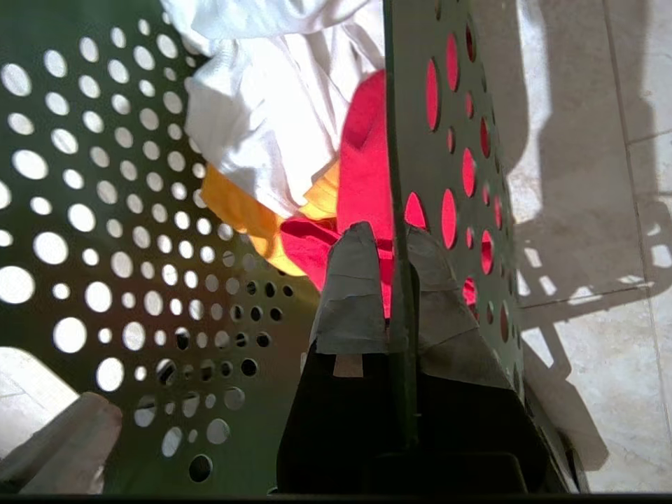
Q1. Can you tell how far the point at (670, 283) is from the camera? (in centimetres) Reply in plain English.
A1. The depth of the point at (670, 283) is 52.3 centimeters.

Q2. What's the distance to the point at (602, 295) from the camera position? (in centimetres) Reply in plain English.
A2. The camera is separated from the point at (602, 295) by 55.1 centimeters.

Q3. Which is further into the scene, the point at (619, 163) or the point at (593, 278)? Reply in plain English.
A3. Of the point at (619, 163) and the point at (593, 278), the one farther from the camera is the point at (593, 278).

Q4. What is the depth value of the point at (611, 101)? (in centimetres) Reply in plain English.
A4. The point at (611, 101) sits 44.3 centimeters from the camera.

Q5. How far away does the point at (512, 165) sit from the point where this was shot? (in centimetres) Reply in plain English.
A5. Along the camera's viewing axis, the point at (512, 165) is 50.0 centimeters out.

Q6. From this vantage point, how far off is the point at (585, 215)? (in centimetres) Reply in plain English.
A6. The point at (585, 215) appears at a camera distance of 50.8 centimeters.

